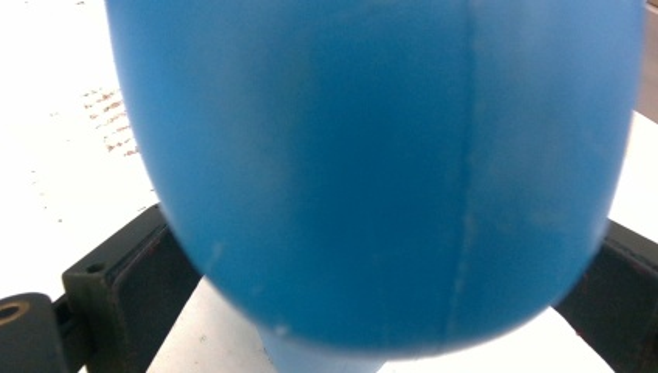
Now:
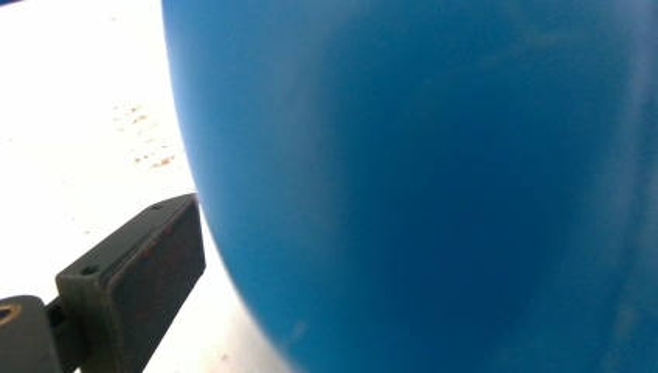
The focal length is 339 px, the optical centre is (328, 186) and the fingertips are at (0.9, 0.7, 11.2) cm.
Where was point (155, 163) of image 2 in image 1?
[130, 151]
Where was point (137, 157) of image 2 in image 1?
[110, 145]
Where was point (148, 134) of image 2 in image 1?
[121, 121]
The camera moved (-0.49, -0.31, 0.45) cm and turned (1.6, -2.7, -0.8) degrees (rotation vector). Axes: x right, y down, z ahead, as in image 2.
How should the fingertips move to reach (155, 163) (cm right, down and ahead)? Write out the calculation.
In image 1: (130, 151)
Lens distortion: small
With the camera's turn undone = (130, 151) rotated by (-1.6, 2.7, 0.8) degrees = (152, 159)
Disparity in y = 159 - 163 = -4 px, too small to triangulate
Estimated depth ≈ 21.1 cm
Right of the camera = (x - centre x) · depth / focal length = (155 - 328) · 21.1 / 339 = -10.8 cm
Down from the camera = (y - centre y) · depth / focal length = (163 - 186) · 21.1 / 339 = -1.4 cm
Offset = (right, down, depth) - fingertips = (-10.8, -1.4, 21.1) - (0.9, 0.7, 11.2) = (-11.7, -2.1, 9.9) cm
Would closing now pinch that exact spot? no
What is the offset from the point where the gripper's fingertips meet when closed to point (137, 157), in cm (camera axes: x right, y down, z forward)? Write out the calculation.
In image 1: (110, 145)
Lens distortion: small
With the camera's turn undone = (110, 145) rotated by (-1.6, 2.7, 0.8) degrees = (133, 153)
Disparity in x = 133 - 137 = -4 px, too small to triangulate
Estimated depth ≈ 21.4 cm
Right of the camera = (x - centre x) · depth / focal length = (137 - 328) · 21.4 / 339 = -12.1 cm
Down from the camera = (y - centre y) · depth / focal length = (157 - 186) · 21.4 / 339 = -1.8 cm
Offset = (right, down, depth) - fingertips = (-12.1, -1.8, 21.4) - (0.9, 0.7, 11.2) = (-13.0, -2.5, 10.2) cm
Would closing now pinch that exact spot? no
